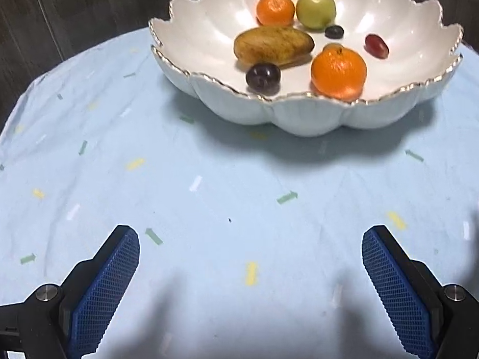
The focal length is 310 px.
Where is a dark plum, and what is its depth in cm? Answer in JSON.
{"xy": [262, 78], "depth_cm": 25.8}
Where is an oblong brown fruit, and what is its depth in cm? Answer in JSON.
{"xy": [273, 46], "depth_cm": 27.5}
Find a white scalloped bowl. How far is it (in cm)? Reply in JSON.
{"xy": [407, 102], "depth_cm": 17.5}
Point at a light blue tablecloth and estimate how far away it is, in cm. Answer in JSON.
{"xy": [202, 184], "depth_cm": 21.7}
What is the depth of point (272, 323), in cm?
14.4
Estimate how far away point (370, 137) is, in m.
0.233
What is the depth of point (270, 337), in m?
0.138
